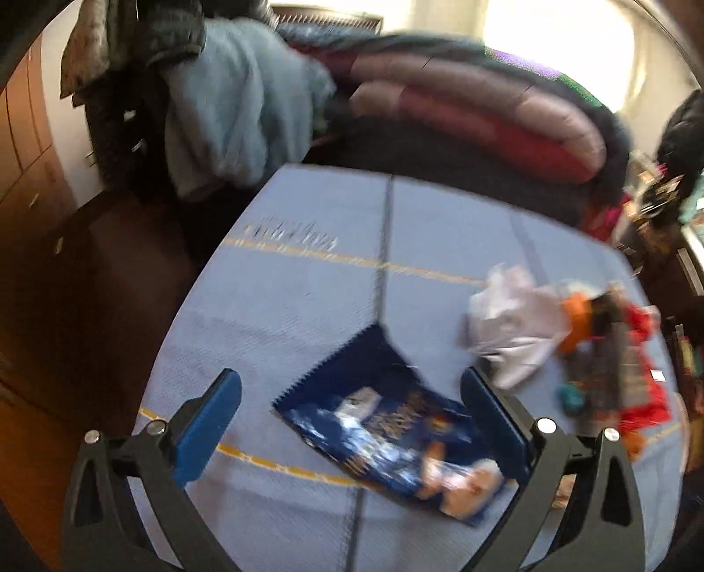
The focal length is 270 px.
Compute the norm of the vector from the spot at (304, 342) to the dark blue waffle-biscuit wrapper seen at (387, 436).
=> 78 mm.
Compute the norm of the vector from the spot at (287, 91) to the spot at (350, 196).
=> 312 mm.
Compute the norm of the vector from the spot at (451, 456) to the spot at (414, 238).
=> 185 mm.
